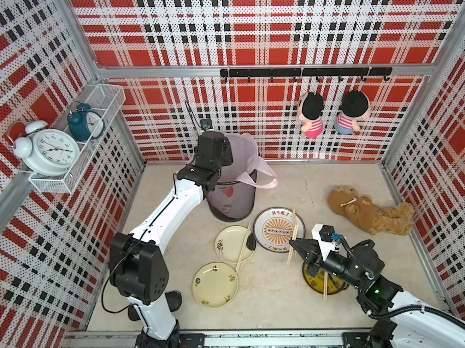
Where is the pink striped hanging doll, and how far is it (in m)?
(311, 104), 0.967 m
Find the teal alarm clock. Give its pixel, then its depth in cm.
(83, 123), 72.2 cm
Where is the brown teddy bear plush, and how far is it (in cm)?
(346, 201), 96.6 cm
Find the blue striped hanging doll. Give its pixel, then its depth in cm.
(355, 105), 93.4 cm
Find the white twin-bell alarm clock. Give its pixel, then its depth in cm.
(56, 151), 64.6 cm
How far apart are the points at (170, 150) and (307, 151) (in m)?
0.666
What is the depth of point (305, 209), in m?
1.073
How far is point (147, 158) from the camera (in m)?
1.268
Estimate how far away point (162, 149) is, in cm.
123.4
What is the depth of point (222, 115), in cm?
109.3
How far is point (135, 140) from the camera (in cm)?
117.7
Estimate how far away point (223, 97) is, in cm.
102.7
